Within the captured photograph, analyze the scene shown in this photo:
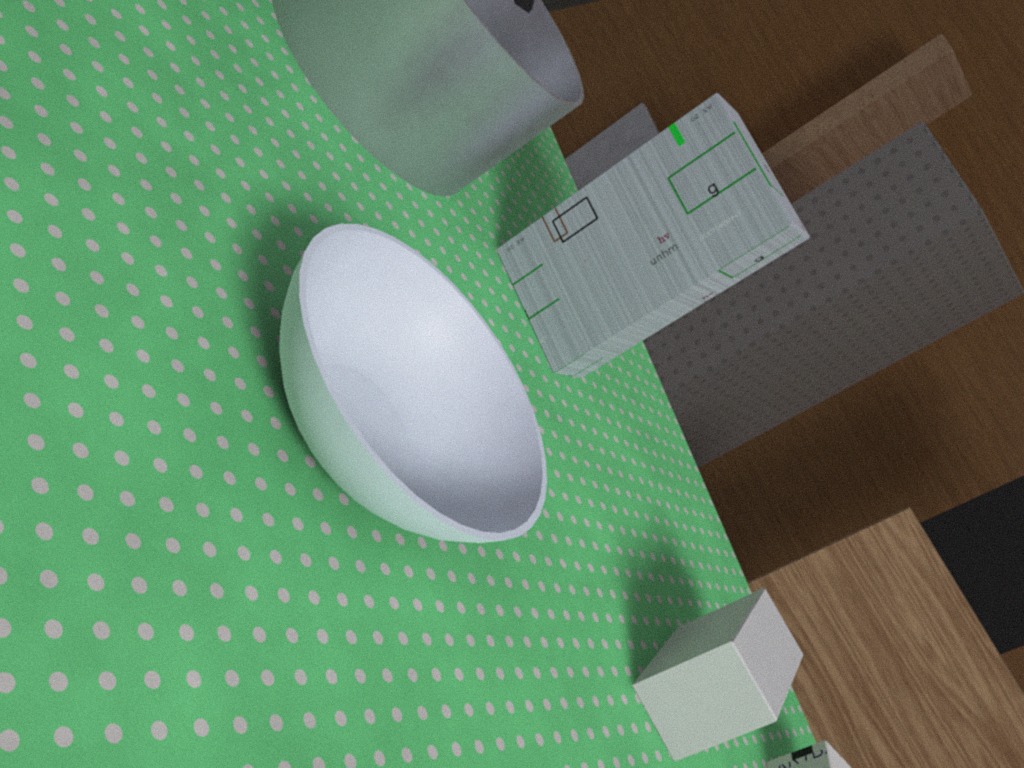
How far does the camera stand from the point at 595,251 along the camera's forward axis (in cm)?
58.7

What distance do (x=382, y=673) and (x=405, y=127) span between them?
309mm

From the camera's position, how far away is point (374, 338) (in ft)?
1.403

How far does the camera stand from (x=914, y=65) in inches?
111.03

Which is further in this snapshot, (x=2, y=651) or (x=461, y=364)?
(x=461, y=364)

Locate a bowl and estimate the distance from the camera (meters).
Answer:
[408, 391], 0.435 meters

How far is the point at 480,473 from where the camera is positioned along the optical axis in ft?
1.385

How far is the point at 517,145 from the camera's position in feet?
1.908

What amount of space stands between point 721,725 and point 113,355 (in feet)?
1.036

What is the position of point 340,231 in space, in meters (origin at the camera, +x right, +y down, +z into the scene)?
(-0.066, -0.059, 0.381)

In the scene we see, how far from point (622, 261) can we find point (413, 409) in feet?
0.651

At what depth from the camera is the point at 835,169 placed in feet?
10.220

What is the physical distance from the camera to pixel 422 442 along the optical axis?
42.8 cm

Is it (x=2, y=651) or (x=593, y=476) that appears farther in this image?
(x=593, y=476)

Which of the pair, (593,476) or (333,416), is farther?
(593,476)

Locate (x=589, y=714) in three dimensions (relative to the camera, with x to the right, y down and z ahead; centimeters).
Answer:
(3.4, 14.5, 43.4)

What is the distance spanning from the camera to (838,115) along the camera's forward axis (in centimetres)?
291.8

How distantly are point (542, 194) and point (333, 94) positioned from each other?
0.852 ft
